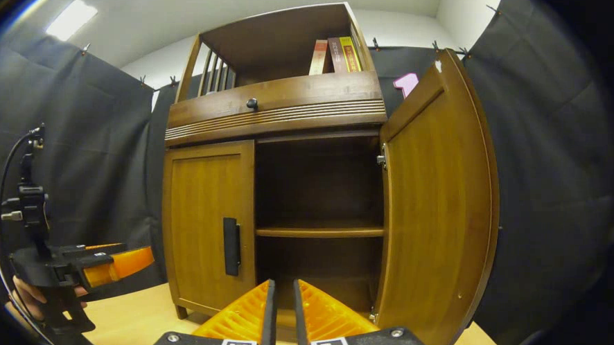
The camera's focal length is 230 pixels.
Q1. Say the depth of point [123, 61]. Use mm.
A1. 1854 mm

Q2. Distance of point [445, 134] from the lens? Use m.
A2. 0.188 m

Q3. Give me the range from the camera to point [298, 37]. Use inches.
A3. 30.0 in

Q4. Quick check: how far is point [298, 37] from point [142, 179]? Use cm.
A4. 122.6 cm

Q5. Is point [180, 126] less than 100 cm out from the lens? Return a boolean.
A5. true

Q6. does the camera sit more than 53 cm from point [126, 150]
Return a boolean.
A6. true

